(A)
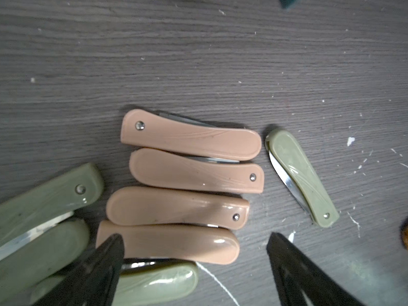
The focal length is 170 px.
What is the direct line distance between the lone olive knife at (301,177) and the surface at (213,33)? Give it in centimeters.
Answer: approx 12.6 cm
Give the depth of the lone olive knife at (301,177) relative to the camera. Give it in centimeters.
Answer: 14.7 cm.
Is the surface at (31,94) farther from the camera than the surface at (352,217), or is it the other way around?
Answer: The surface at (352,217) is deeper.
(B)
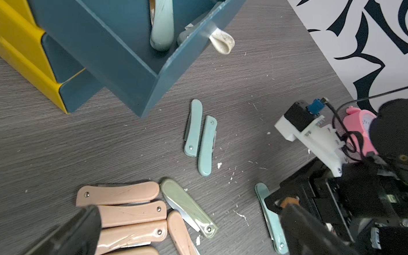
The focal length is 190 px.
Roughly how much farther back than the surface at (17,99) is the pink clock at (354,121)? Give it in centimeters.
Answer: Close to 28.6 cm.
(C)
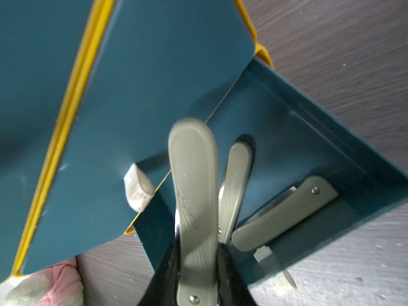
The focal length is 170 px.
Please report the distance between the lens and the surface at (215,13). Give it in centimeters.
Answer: I'd estimate 6.5 cm.
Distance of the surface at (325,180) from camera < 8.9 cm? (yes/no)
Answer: no
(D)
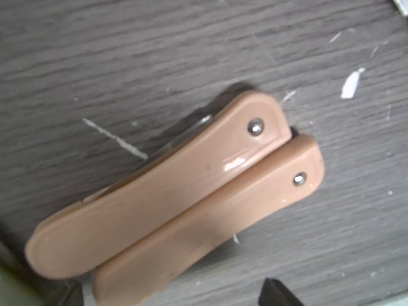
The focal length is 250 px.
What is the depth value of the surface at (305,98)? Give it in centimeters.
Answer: The surface at (305,98) sits about 9.8 cm away.
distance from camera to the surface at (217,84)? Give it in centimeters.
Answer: About 8.6 cm from the camera.
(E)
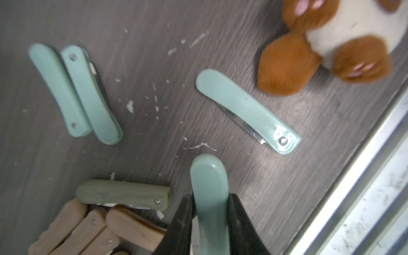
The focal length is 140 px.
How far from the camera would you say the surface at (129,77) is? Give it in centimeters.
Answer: Roughly 14.1 cm.
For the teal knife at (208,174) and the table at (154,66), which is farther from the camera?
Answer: The table is the farther one.
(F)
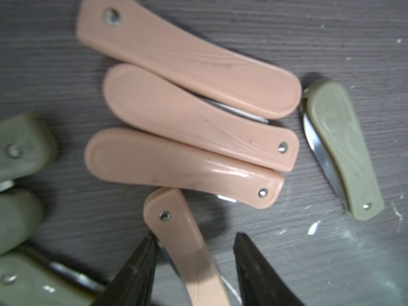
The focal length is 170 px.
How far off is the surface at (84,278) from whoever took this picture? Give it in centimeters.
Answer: The depth is 8.6 cm.
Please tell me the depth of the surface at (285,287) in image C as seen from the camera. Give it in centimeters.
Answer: The camera is 11.9 cm from the surface at (285,287) in image C.
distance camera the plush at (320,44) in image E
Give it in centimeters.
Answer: Maybe 9.5 cm.
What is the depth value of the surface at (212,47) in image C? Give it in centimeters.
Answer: It's 7.6 cm away.
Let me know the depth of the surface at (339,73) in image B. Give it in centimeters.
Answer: Its depth is about 68.6 cm.
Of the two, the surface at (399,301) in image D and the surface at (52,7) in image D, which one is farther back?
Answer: Looks like the surface at (399,301) in image D.
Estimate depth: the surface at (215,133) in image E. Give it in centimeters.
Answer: 13.3 cm or so.
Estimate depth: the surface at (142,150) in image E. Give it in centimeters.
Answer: It's about 14.4 cm away.
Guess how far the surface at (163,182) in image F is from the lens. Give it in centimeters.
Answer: Close to 7.8 cm.
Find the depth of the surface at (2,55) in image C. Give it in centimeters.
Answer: Looks like 4.2 cm.
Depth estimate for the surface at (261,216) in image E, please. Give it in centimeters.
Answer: It's 13.1 cm away.
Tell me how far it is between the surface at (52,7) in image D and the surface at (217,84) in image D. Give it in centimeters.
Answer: My estimate is 5.3 cm.
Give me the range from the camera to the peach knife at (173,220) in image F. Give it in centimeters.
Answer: 8.4 cm from the camera.
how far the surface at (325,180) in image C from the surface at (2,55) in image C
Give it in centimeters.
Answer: That's roughly 17.6 cm.
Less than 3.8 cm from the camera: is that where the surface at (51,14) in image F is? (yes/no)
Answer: no
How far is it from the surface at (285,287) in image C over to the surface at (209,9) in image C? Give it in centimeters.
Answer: About 15.7 cm apart.
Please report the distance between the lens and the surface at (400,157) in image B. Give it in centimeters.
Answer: I'd say 16.1 cm.
